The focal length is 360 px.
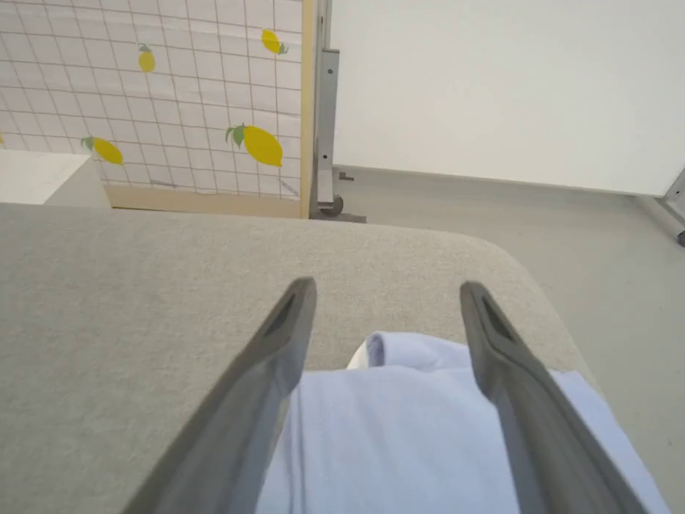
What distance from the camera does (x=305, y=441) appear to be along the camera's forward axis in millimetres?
186

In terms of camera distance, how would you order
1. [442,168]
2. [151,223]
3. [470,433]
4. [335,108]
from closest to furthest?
[470,433] < [151,223] < [335,108] < [442,168]

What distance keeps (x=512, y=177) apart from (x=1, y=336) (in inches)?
44.17

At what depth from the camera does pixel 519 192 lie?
1134mm

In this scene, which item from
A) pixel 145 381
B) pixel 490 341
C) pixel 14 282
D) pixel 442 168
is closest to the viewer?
pixel 490 341

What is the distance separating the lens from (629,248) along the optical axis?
959 mm

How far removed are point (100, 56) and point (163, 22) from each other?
14.1cm

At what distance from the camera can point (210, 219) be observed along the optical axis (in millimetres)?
389

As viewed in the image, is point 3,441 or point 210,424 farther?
point 3,441

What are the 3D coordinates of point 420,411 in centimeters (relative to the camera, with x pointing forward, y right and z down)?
(19.4, 4.2, 8.4)

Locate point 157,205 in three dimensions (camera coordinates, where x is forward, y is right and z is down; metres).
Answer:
(0.916, -0.440, -0.123)

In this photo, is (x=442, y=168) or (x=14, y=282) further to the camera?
(x=442, y=168)

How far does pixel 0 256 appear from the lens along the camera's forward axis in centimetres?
30.7

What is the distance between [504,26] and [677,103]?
54.9 centimetres

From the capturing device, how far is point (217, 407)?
0.067 meters

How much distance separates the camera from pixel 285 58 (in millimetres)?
691

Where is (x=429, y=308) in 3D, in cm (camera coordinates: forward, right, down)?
(31.2, 7.6, 4.5)

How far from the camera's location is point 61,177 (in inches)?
30.19

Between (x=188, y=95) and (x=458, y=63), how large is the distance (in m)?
0.602

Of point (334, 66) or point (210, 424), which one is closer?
point (210, 424)

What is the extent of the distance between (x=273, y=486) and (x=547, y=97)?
3.431ft

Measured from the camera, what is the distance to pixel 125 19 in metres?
0.654
